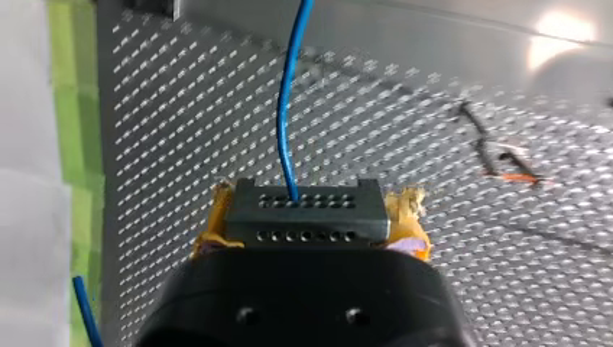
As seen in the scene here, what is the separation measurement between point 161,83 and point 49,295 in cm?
36.6

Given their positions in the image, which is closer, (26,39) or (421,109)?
(421,109)

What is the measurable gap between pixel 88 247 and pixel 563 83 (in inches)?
22.07

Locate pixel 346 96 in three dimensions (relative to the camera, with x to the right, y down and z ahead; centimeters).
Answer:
(4.0, -8.1, 42.6)

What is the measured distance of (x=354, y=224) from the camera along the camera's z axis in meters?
0.110

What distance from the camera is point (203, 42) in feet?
1.392

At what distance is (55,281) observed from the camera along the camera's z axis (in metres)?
0.589

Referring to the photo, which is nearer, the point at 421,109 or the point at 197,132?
the point at 421,109

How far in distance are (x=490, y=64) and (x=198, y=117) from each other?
0.956 ft

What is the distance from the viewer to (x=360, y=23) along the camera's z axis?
0.397 meters

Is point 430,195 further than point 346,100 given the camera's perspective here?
Yes

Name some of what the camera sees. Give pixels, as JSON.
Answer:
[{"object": "blue cable", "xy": [286, 109]}, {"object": "connector", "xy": [304, 211]}]

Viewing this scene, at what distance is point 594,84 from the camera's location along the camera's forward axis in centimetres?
38.9

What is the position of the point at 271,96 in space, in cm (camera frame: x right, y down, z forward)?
(-3.4, -8.4, 43.7)

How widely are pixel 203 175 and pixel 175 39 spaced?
146mm

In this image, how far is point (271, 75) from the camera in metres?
0.428

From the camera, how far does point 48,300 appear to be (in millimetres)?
607

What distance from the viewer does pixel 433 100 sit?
0.415 m
